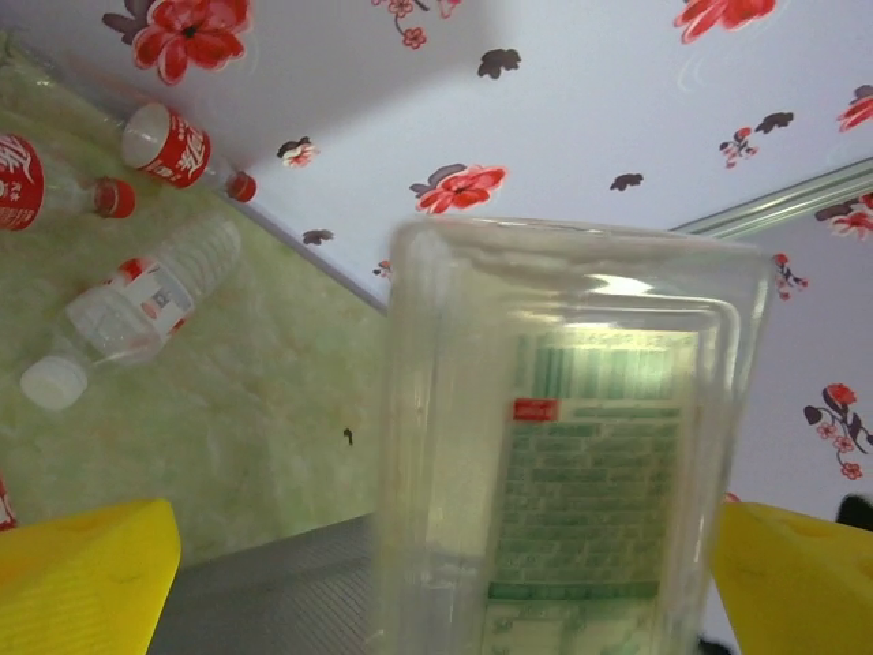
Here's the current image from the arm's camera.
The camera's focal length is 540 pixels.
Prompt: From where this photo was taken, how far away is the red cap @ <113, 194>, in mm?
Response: 409

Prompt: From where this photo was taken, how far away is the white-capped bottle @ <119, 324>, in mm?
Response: 372

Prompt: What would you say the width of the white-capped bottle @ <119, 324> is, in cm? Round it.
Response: 6

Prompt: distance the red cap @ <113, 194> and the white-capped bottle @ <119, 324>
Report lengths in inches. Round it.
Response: 4

